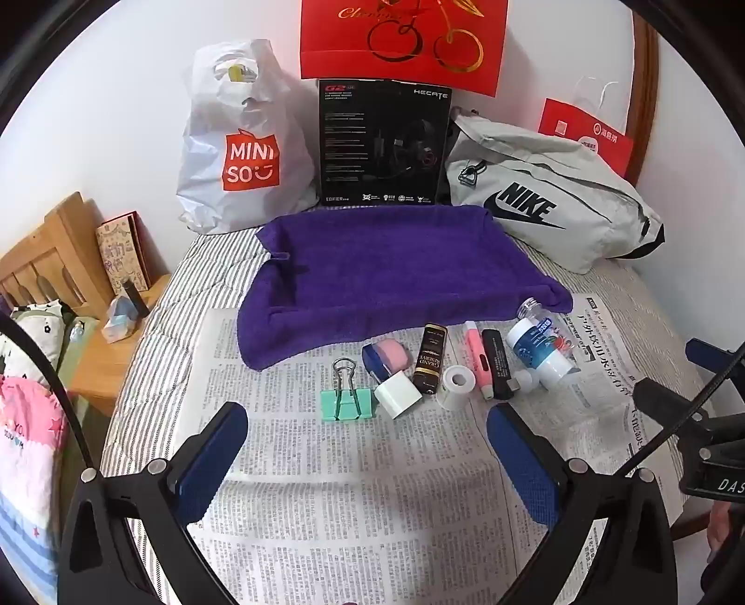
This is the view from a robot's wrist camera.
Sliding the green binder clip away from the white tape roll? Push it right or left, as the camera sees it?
left
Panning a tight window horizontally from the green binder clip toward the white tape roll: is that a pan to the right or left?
right
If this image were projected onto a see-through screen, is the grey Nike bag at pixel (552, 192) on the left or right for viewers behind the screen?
left
